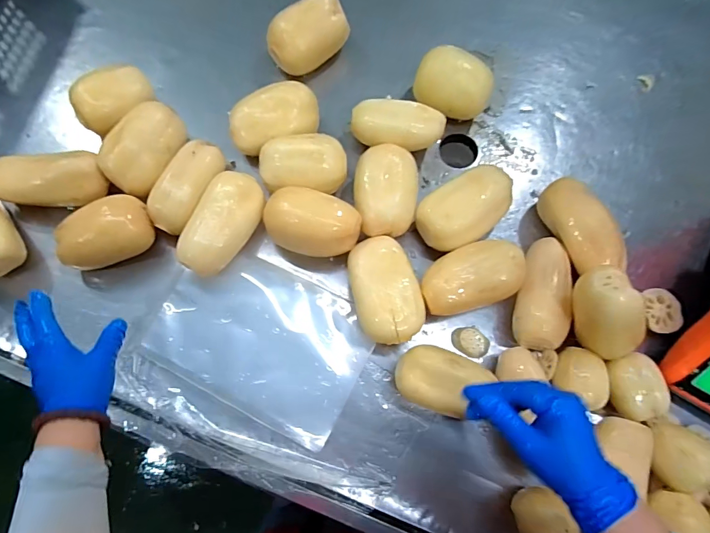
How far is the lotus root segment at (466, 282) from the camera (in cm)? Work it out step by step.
Edge pixels: (421, 291), (525, 260)
Physical size ≈ 13.9 cm
Apparent size = √((525 − 421)² + (291 − 260)²) = 109 px
Focal length ≈ 410 px
Depth = focal length × physical size / apparent size = 410 × 13.9 / 109 = 52.3 cm
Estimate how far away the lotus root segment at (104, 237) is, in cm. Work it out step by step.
Edge pixels: (56, 254), (149, 217)
Physical size ≈ 14.0 cm
Apparent size = √((149 − 56)² + (254 − 217)²) = 100 px
Depth = focal length × physical size / apparent size = 410 × 14.0 / 100 = 57.4 cm
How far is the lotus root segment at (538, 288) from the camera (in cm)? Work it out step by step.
Edge pixels: (544, 237), (540, 351)
Physical size ≈ 15.2 cm
Apparent size = √((544 − 540)² + (351 − 237)²) = 114 px
Depth = focal length × physical size / apparent size = 410 × 15.2 / 114 = 54.7 cm
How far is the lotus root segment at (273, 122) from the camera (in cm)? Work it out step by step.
Edge pixels: (229, 133), (316, 98)
Physical size ≈ 13.7 cm
Apparent size = √((316 − 229)² + (133 − 98)²) = 94 px
Depth = focal length × physical size / apparent size = 410 × 13.7 / 94 = 59.8 cm
